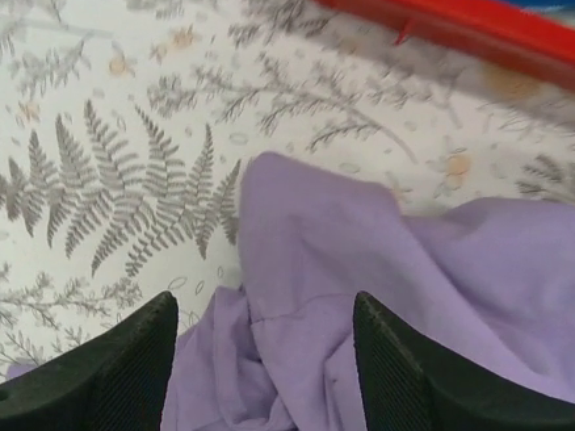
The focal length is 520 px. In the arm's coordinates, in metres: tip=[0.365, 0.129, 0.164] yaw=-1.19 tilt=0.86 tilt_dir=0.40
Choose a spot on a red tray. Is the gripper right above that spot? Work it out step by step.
Red tray: at (420, 5)
Where the gripper would land: (270, 272)
Offset right in the picture ≈ 0.066 m
Offset up in the picture ≈ 0.118 m
Picture right, in the arm's axes = (cos(yaw), sin(yaw)) = (cos(-1.19), sin(-1.19)) = (0.372, -0.928)
Picture up, in the arm's axes = (-sin(yaw), cos(yaw)) = (0.928, 0.372)
Move = offset right × picture right + offset up × picture up = 0.066 × (0.372, -0.928) + 0.118 × (0.928, 0.372) = (0.134, -0.017) m
Goal = tip + move = (0.365, 0.129) + (0.134, -0.017) = (0.499, 0.112) m
Distance to move = √(0.134² + (-0.017)²) = 0.135 m
Lined up (within 0.02 m)? 0.135 ≥ 0.02, so no
